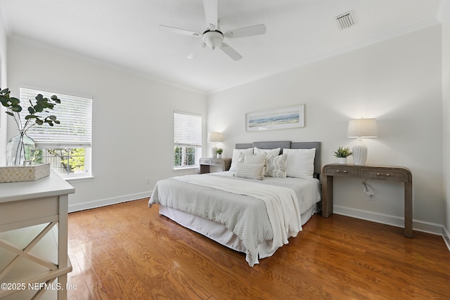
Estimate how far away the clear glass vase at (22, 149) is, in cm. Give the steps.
Edges: (20, 133), (20, 165)
Physical span ≈ 23.5 cm
Apparent span = 165 - 133 = 32 px
Focal length ≈ 190 px
Depth = focal length * physical span / apparent span = 190 * 23.5 / 32 = 139.5 cm
